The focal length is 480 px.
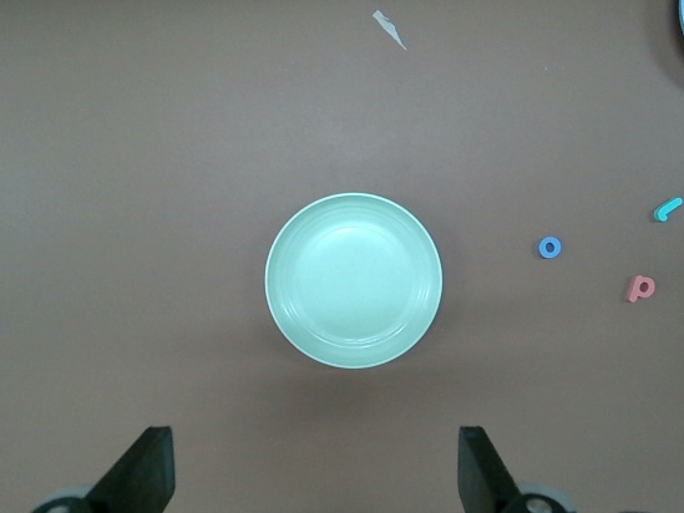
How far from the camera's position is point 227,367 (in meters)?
0.576

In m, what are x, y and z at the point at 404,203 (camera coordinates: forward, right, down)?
(0.555, 0.072, -0.061)

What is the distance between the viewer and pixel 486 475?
0.391 feet

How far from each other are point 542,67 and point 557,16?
2.28 inches

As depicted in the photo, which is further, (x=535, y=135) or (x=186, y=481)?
(x=186, y=481)

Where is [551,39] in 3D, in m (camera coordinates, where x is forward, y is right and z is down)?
(0.534, 0.235, -0.244)

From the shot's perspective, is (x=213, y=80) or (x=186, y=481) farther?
(x=186, y=481)

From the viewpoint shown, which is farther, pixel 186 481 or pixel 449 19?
pixel 186 481

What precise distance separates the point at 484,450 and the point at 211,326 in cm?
48.3

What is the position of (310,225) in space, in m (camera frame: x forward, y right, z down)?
(0.551, -0.035, -0.035)

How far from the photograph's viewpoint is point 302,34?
1.772 feet

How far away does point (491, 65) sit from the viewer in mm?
538

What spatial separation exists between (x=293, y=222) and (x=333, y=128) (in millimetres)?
117

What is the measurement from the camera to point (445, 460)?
1.900ft

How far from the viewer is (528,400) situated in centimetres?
57.0

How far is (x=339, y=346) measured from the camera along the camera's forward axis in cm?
55.7

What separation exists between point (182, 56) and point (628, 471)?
0.717 meters

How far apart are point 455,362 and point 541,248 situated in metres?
0.166

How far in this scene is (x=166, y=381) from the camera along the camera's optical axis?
1.900ft

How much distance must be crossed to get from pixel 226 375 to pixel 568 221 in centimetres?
44.0

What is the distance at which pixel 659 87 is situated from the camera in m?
0.536
